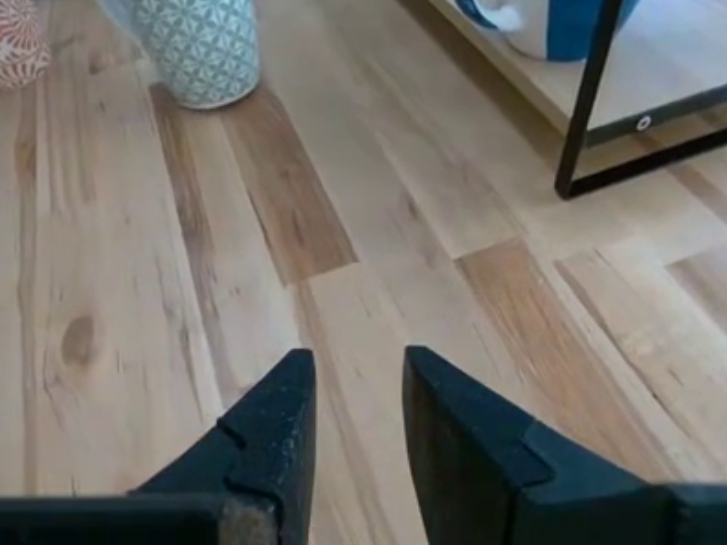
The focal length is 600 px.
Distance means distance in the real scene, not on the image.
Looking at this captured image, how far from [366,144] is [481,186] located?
7.9 centimetres

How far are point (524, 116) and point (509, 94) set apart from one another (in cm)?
2.5

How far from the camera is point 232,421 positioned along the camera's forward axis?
0.243 feet

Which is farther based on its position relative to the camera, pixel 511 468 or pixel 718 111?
pixel 718 111

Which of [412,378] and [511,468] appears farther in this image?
[412,378]

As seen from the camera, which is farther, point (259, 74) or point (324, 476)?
point (259, 74)

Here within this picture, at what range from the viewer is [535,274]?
12.06 inches

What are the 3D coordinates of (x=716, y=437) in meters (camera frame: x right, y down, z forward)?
(0.139, 0.066, 0.250)

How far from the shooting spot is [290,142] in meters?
0.385

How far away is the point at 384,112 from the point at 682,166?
176 millimetres

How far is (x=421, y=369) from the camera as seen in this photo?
0.097 metres

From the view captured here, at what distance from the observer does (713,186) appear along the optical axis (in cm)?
33.4

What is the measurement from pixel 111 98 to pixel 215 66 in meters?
0.096

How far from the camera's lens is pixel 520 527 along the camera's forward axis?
62 mm

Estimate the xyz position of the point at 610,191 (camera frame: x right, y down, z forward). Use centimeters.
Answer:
(13.3, -4.4, 33.7)

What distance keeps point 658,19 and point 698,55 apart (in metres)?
0.040

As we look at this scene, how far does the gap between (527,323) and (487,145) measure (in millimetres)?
128

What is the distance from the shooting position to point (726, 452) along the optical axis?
24.6cm

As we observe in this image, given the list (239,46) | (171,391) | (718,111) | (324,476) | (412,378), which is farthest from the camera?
(239,46)

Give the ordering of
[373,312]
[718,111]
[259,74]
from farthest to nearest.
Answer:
[259,74]
[718,111]
[373,312]

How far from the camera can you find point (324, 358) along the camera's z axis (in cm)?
28.3

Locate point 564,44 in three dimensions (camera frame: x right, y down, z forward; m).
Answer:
(0.105, -0.120, 0.324)

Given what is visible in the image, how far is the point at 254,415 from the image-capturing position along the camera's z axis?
0.076m
